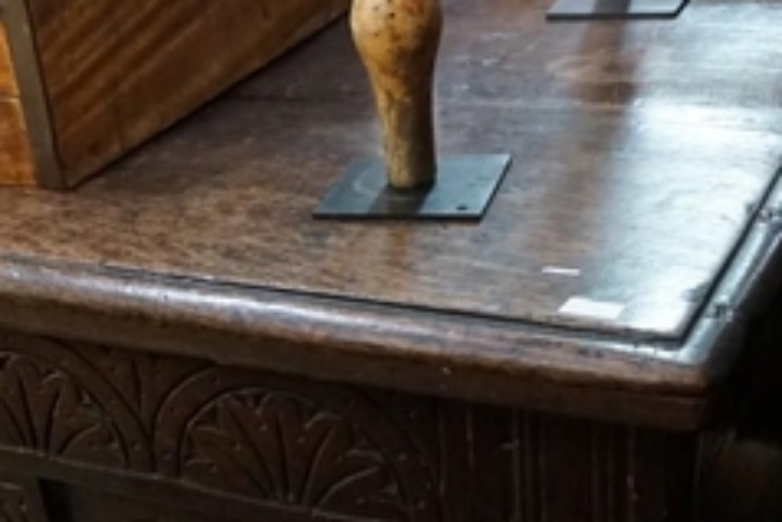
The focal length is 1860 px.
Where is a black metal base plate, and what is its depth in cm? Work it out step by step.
Position in the image: (415, 205)
Edges: (313, 211), (501, 182)
Size in pixels = √((501 - 313)² + (211 - 182)²) = 190 px
Actual size ≈ 11.1 cm
Depth = focal length · actual size / size in pixels = 1860 · 11.1 / 190 = 108.7 cm
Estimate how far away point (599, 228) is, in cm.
102.8
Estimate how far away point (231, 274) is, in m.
1.049
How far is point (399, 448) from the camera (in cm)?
104.2
